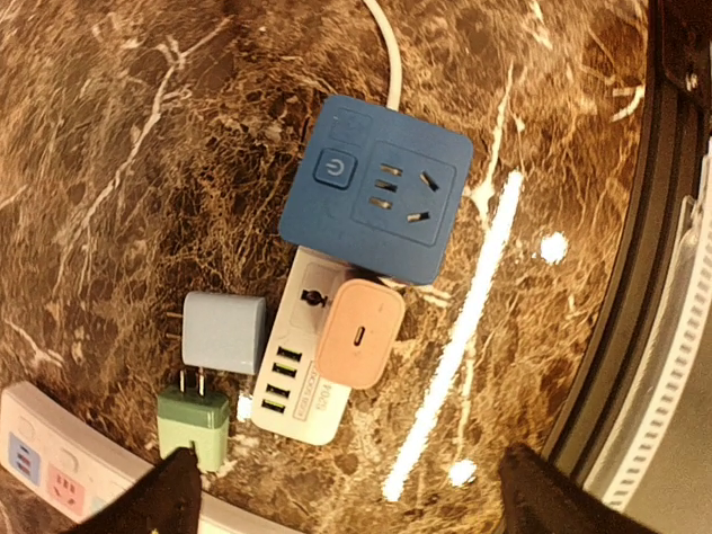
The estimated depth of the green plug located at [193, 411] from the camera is 20 centimeters.
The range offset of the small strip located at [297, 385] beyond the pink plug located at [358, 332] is 5 centimeters.
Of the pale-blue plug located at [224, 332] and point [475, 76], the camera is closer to the pale-blue plug located at [224, 332].
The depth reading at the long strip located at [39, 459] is 19 centimeters.
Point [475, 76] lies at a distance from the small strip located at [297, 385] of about 22 centimeters.
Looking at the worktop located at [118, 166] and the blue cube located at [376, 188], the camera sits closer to the blue cube.
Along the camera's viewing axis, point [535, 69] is 23 centimeters out.
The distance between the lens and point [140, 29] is 22 centimeters.
